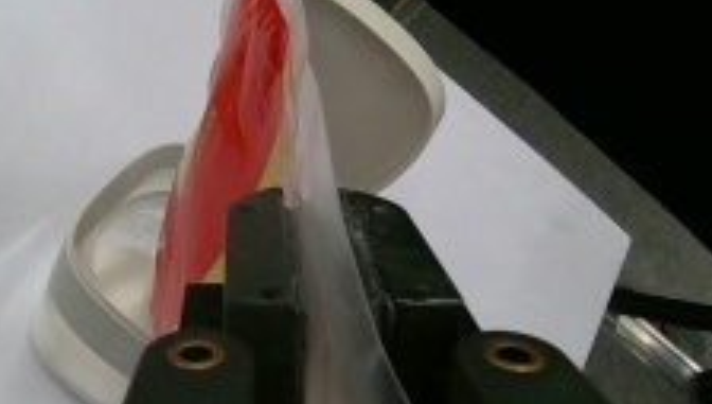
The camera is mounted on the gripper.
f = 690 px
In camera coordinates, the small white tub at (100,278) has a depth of 21.3cm.
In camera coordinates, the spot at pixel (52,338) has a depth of 27.9cm.
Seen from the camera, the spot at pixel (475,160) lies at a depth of 47.3cm.
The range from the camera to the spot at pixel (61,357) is 27.7cm.
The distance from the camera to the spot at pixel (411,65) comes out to 21.1cm.
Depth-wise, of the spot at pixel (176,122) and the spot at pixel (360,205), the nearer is the spot at pixel (360,205).
